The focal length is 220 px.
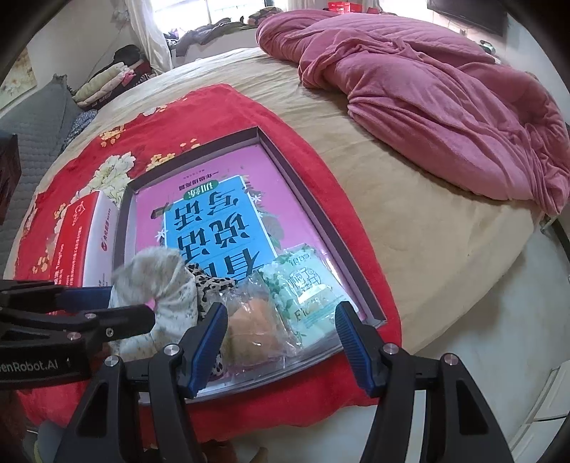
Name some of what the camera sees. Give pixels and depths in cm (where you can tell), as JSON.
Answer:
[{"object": "white scrunchie", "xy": [160, 285], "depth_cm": 15.3}, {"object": "pink blanket", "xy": [445, 93]}, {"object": "green tissue pack", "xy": [306, 285], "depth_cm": 15.8}, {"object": "bagged orange sponge", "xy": [255, 324], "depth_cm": 13.3}]

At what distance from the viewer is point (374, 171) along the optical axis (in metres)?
0.26

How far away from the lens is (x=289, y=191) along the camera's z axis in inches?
9.74

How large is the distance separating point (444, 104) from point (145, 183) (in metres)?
0.48

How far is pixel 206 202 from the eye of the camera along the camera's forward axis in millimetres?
254

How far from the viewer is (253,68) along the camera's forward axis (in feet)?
2.10

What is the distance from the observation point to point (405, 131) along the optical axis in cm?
24.1

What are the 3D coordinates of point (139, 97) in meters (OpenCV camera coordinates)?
(-0.749, -0.794, 0.750)

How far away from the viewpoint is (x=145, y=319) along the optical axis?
0.11m

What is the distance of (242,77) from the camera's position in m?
0.58

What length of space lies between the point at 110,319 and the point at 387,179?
1.028ft

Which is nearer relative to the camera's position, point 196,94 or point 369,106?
point 369,106

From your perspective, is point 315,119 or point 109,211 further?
point 315,119

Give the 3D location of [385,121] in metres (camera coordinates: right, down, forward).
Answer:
(0.152, -0.190, 0.259)

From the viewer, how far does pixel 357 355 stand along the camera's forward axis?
0.261ft

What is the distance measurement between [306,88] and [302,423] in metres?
0.66

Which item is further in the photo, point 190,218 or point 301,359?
point 190,218

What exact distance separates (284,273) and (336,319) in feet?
0.20
